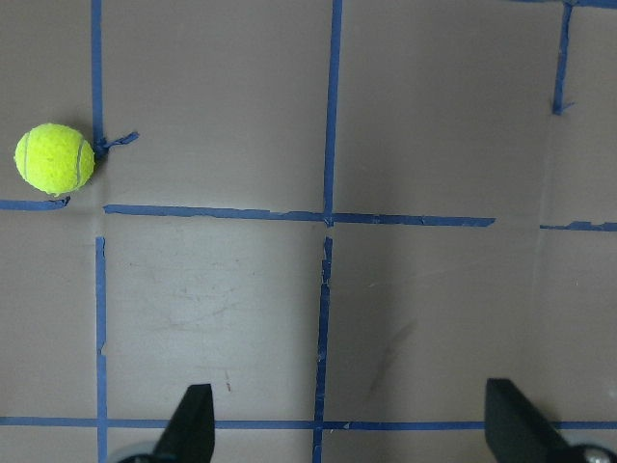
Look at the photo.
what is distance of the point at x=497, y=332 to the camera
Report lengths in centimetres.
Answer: 50.9 centimetres
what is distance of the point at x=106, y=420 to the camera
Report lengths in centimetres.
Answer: 49.5 centimetres
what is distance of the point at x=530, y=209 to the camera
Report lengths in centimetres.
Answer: 49.3 centimetres
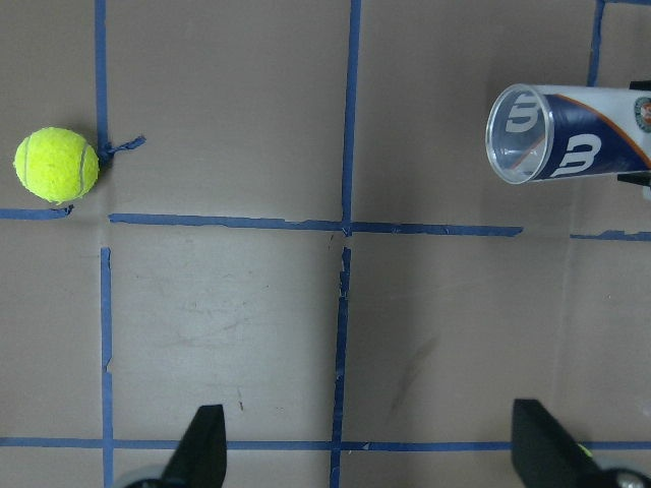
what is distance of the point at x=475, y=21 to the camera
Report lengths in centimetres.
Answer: 46.1 centimetres
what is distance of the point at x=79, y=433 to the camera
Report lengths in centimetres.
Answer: 49.1 centimetres
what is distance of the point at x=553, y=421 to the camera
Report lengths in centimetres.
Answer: 13.0 centimetres
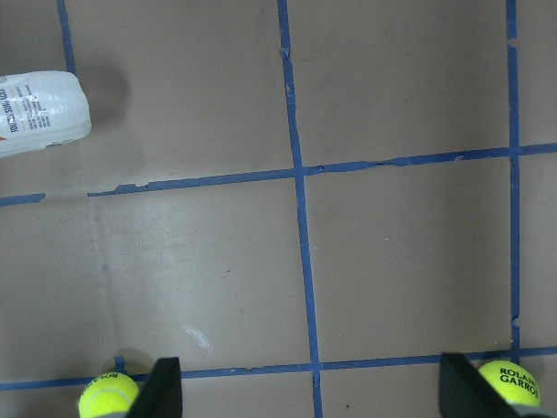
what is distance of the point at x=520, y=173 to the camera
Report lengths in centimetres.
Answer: 46.7 centimetres
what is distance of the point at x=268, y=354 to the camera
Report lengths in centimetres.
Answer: 51.8 centimetres
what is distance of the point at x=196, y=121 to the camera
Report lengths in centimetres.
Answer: 47.7 centimetres
